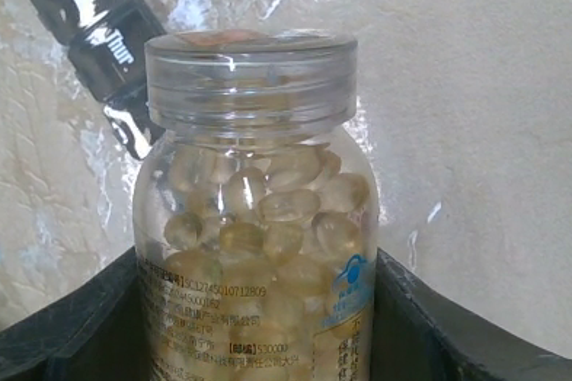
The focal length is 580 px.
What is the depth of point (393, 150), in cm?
24.8
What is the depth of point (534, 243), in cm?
24.5
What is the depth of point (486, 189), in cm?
24.5
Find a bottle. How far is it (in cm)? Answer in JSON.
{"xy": [256, 215], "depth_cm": 10.4}
